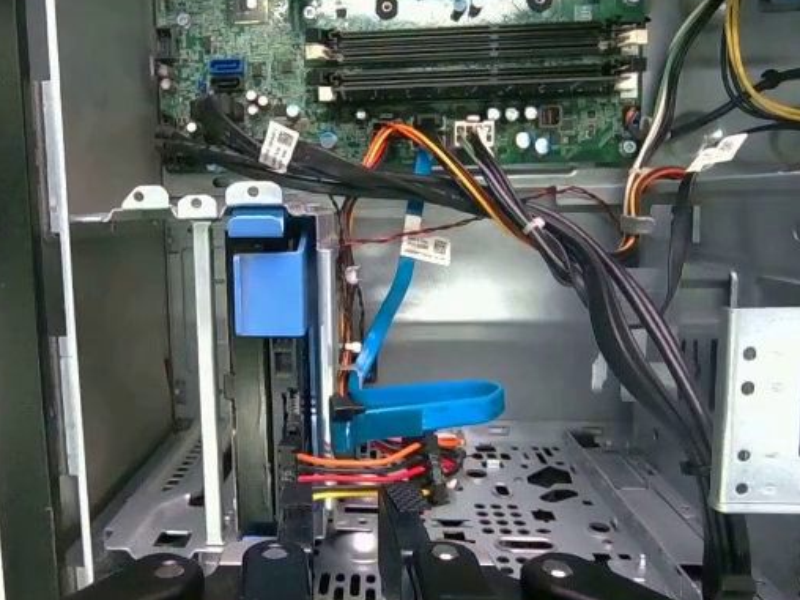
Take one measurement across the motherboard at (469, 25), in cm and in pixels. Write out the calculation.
Real span ≈ 24.0 cm
Edge pixels: (158, 25), (643, 25)
Span in pixels = 643 − 158 = 485 px
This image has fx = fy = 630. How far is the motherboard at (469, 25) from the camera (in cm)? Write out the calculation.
Depth = focal length × real span / span in pixels = 630 × 24.0 / 485 = 31.2 cm
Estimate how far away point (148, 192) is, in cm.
19.2
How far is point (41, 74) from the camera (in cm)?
18.1
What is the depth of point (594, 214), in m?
0.325
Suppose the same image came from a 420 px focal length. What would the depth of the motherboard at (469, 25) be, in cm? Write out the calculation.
Depth = focal length × real span / span in pixels = 420 × 24.0 / 485 = 20.8 cm
